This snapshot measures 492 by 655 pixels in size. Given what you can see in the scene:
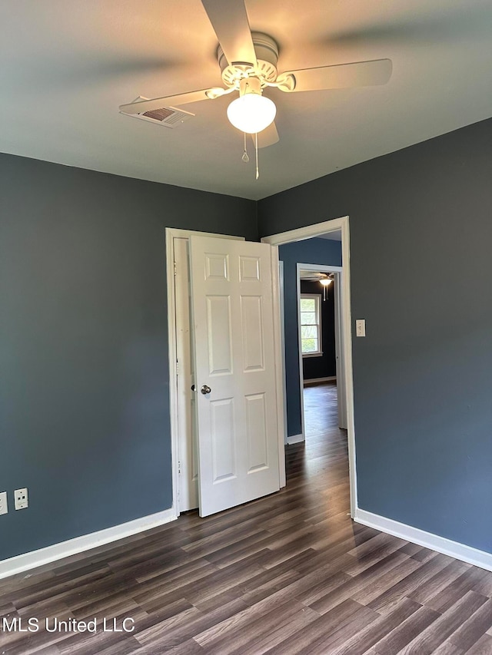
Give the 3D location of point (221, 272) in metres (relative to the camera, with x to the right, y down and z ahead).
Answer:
(-0.19, -0.41, 3.26)

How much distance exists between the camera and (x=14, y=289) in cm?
259

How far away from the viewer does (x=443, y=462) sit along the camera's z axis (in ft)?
8.38

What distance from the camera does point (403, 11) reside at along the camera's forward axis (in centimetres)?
148

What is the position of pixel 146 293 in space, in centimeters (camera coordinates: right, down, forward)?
(-72, -24, 310)

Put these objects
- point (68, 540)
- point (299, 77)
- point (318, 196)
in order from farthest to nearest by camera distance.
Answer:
1. point (318, 196)
2. point (68, 540)
3. point (299, 77)

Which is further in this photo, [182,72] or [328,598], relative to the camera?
[328,598]

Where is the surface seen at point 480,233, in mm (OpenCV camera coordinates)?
(1304, -521, 2387)

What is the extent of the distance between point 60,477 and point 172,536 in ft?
2.76

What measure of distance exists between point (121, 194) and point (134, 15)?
1.63 m

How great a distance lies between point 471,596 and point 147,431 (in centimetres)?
213

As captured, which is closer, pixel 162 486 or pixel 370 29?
pixel 370 29

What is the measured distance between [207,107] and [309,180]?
1376 mm

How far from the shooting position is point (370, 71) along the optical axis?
143 cm

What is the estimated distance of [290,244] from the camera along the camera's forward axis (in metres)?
5.16

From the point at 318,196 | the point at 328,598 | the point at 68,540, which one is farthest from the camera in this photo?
the point at 318,196

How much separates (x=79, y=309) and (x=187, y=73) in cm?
162

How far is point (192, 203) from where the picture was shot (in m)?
3.36

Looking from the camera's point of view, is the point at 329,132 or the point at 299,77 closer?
the point at 299,77

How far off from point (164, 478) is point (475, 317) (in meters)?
2.33

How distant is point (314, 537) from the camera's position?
2.80 m

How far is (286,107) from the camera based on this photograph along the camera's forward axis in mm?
2105

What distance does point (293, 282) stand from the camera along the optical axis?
517 cm
